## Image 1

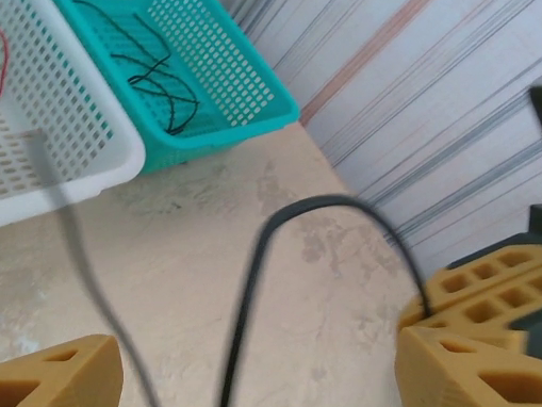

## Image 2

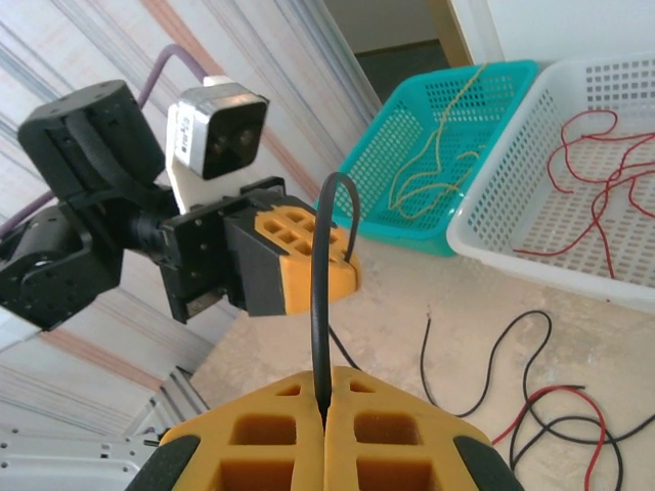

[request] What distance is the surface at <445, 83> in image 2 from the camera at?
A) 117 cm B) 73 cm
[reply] B
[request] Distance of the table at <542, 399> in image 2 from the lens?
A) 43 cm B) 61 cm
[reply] A
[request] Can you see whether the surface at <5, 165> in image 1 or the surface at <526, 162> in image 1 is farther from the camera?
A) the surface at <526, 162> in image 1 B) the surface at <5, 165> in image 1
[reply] A
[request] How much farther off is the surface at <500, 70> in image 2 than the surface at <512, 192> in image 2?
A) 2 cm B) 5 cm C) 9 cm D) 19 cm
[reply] C
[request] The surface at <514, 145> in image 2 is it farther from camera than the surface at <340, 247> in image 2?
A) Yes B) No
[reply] A
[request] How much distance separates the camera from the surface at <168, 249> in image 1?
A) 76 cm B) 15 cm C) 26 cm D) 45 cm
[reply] D
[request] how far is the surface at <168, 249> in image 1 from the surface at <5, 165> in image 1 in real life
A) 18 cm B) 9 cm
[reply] A
